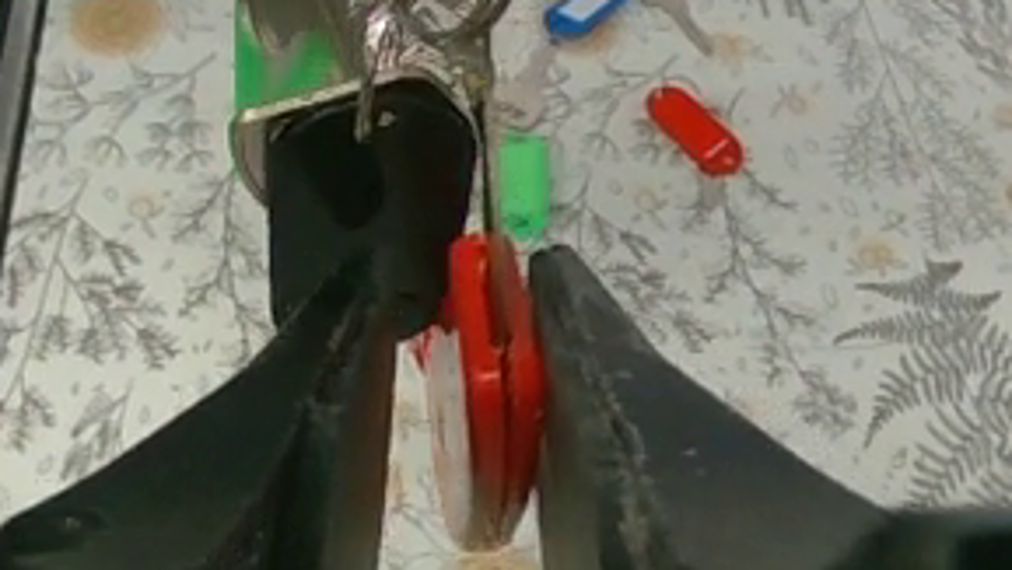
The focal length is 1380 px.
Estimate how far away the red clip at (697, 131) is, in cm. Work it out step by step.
True span ≈ 4.7 cm
Endpoints: (656, 90), (735, 169)
Span in pixels = √((735 − 656)² + (169 − 90)²) = 112 px
Depth = focal length × true span / span in pixels = 1380 × 4.7 / 112 = 57.9 cm
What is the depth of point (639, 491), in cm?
8.3
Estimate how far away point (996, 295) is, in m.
0.554
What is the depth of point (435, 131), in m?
0.126
